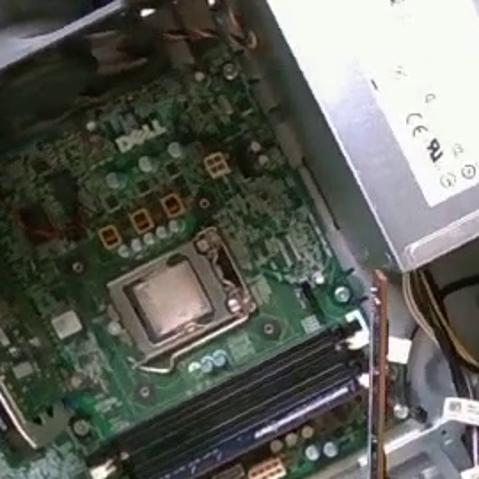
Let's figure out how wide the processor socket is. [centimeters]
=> 6.7 cm.
